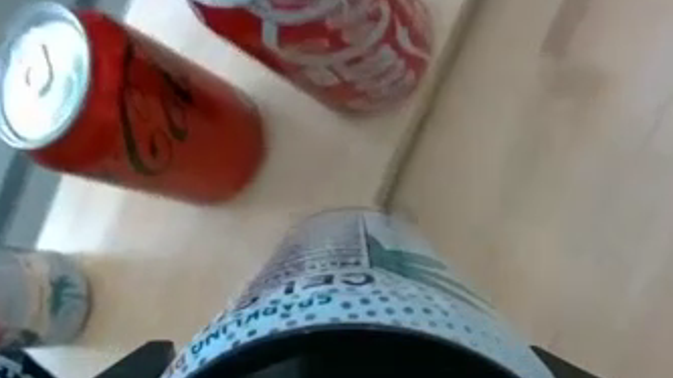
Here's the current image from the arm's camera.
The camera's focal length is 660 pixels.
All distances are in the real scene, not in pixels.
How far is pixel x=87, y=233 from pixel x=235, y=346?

34.0 centimeters.

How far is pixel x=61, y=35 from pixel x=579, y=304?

24.9 centimeters.

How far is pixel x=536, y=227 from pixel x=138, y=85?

19.5 centimeters.

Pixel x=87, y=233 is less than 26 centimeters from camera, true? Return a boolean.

False

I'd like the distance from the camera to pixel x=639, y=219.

30.5 centimeters.

